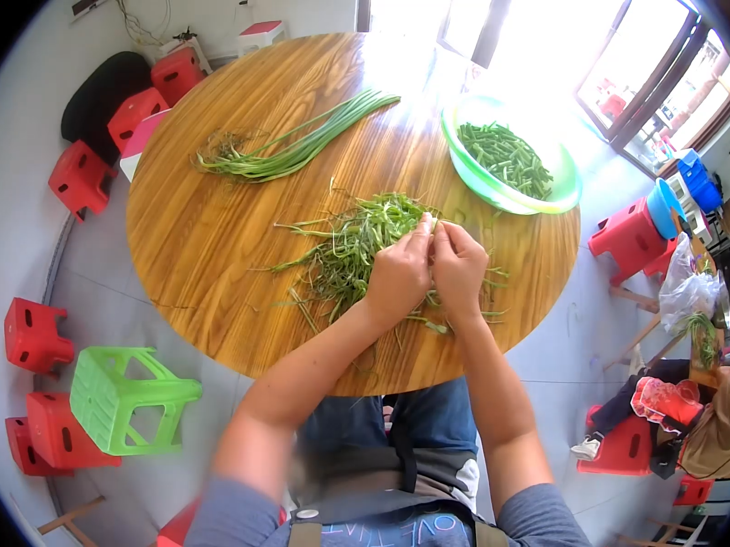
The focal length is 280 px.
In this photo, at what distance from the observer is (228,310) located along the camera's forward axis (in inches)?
14.57

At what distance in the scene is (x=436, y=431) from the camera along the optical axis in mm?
476

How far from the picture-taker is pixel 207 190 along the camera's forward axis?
1.414 feet

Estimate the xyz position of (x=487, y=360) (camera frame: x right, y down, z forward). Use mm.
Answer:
(140, 100, 288)

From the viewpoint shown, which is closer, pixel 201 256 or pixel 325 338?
pixel 325 338

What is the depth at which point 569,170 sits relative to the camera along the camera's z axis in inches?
16.48

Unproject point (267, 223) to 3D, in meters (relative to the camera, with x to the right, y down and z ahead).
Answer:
(-0.155, -0.080, 0.422)

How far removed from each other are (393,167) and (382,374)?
34.7 cm

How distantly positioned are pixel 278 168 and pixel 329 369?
34.5 cm

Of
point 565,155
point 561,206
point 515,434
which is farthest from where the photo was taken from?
point 565,155

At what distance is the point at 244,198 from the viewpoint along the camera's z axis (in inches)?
16.97

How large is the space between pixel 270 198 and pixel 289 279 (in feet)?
0.486

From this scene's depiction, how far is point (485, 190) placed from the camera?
16.84 inches

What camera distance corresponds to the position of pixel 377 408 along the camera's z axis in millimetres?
535

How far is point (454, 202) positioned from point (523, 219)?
14.4 cm

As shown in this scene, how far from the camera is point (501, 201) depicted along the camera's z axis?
419 mm

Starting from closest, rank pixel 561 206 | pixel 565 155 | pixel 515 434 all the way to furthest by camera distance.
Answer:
pixel 515 434 < pixel 561 206 < pixel 565 155

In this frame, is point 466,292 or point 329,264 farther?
point 329,264

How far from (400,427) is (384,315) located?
0.350 metres

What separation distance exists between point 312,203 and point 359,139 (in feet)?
0.571

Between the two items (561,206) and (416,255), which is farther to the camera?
(561,206)

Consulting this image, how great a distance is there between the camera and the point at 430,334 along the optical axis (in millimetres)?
375

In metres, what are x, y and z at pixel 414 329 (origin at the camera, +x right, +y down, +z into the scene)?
(0.068, 0.078, 0.378)
